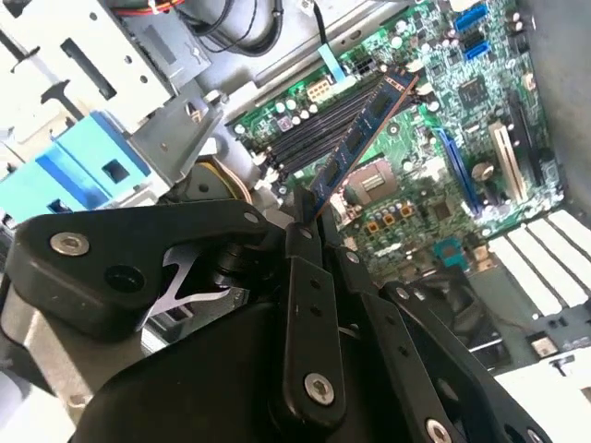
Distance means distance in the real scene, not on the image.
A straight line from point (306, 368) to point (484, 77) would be 324 mm long.
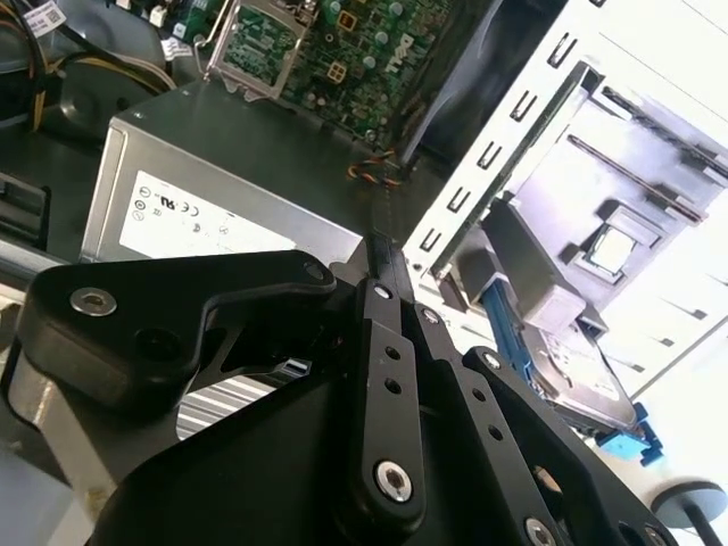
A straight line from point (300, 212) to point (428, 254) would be 63 mm long.
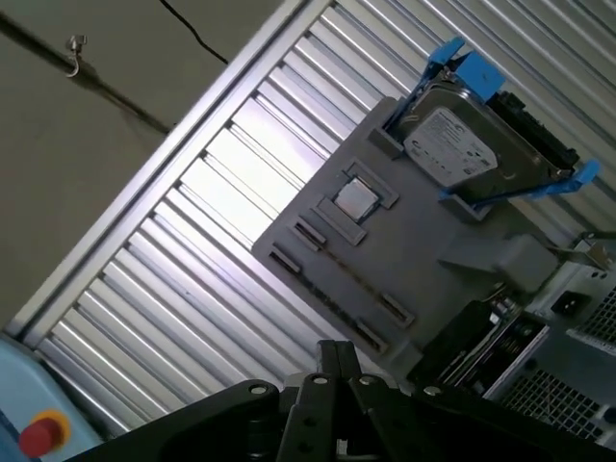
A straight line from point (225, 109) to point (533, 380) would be 363 mm long.
